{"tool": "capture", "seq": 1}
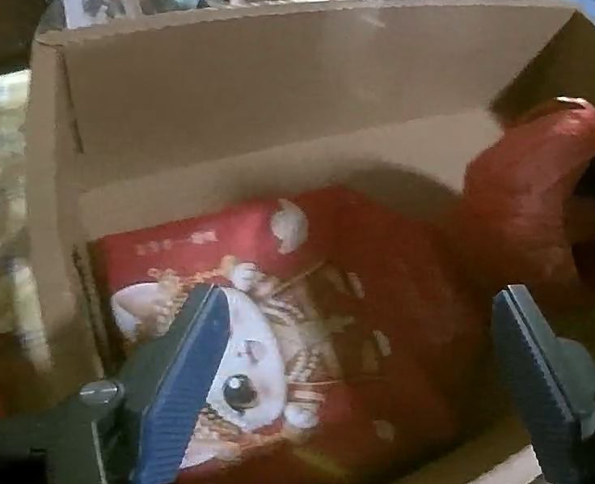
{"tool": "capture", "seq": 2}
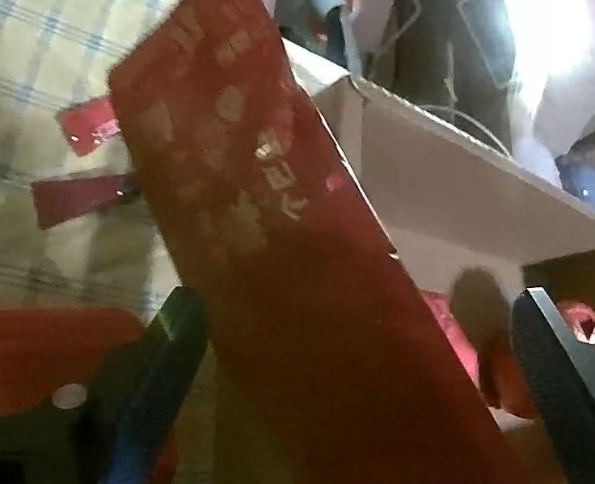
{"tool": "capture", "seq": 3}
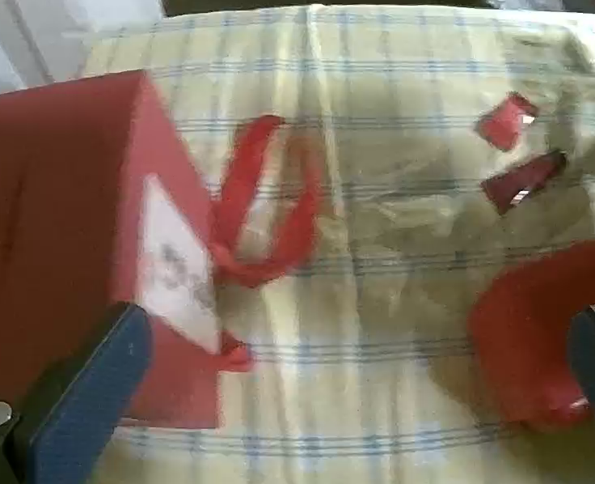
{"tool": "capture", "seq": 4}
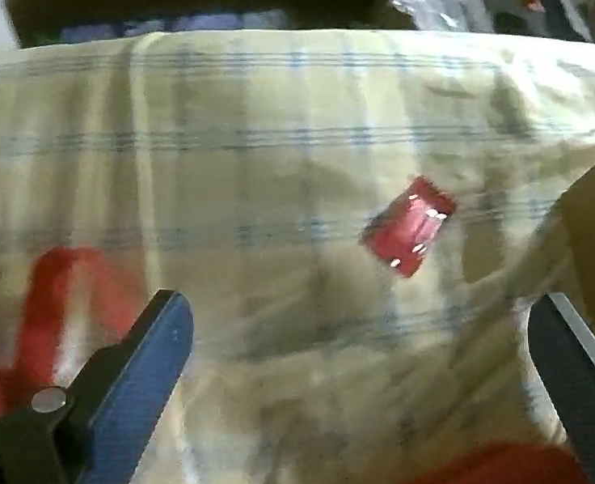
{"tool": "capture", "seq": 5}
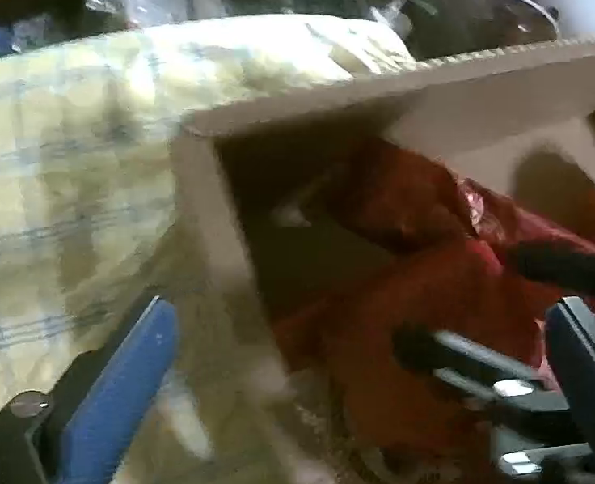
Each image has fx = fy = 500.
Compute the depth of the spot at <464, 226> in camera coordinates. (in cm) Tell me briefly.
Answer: Its depth is about 21.0 cm.
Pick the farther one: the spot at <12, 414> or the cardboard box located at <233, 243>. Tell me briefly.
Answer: Looks like the cardboard box located at <233, 243>.
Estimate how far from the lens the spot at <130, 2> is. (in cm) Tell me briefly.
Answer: Maybe 42.4 cm.
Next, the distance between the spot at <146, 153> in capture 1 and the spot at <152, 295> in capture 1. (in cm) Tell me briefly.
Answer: Estimated: 8.7 cm.
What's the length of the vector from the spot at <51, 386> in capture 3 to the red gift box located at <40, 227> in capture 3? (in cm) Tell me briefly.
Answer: Close to 8.6 cm.
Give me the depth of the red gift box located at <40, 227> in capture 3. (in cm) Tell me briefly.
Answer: About 15.0 cm.
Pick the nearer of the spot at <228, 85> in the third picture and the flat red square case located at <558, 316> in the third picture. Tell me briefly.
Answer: The flat red square case located at <558, 316> in the third picture sits closer.
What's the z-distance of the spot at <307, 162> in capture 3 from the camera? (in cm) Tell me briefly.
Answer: Somewhere near 28.3 cm.
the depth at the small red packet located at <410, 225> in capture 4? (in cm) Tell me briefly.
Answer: Its depth is about 21.9 cm.
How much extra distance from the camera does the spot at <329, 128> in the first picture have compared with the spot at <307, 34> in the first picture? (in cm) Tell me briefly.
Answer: 7.7 cm, approximately.
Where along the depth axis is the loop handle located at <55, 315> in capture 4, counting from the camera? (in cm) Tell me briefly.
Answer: The loop handle located at <55, 315> in capture 4 sits about 18.8 cm away.
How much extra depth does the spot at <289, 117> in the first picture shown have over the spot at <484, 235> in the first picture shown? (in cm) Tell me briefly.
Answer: Roughly 5.9 cm.
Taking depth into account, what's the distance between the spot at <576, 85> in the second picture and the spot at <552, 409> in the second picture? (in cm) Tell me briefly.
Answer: Close to 105.4 cm.
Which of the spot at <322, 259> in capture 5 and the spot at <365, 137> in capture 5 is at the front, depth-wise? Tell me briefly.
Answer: Looks like the spot at <365, 137> in capture 5.
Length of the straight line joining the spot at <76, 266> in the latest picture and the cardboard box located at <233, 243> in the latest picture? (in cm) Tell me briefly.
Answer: Close to 12.5 cm.
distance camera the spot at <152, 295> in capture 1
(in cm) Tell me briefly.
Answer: Maybe 22.0 cm.
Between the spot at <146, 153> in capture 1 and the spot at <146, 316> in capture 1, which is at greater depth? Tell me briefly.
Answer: The spot at <146, 153> in capture 1 lies farther out.
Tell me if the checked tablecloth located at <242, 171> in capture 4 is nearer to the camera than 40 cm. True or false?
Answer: true
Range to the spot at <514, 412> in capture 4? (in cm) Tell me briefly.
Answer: It's 19.7 cm away.
